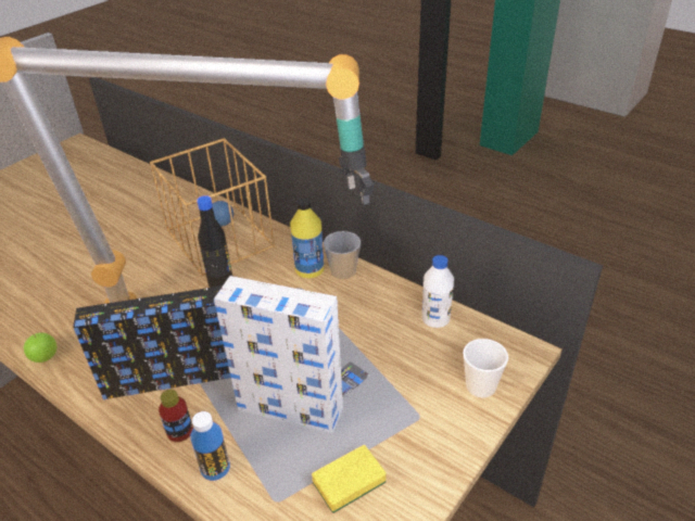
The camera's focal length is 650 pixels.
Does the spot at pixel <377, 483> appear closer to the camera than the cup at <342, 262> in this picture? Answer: yes
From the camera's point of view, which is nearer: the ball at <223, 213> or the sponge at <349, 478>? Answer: the sponge
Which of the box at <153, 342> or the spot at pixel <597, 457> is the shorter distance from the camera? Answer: the box at <153, 342>
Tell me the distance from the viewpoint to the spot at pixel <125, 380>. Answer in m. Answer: 1.24 m
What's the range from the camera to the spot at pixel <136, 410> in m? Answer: 1.24 m
